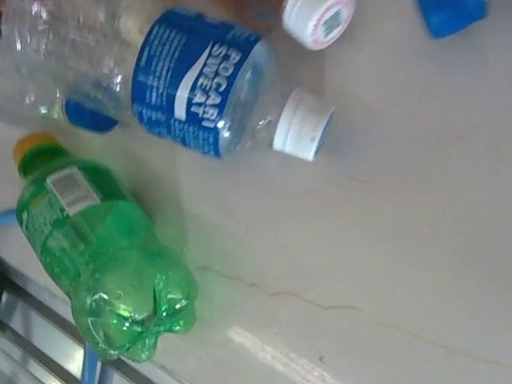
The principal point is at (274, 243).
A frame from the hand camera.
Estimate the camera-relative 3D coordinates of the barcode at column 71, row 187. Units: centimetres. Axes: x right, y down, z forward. (-10.8, -2.9, 25.2)
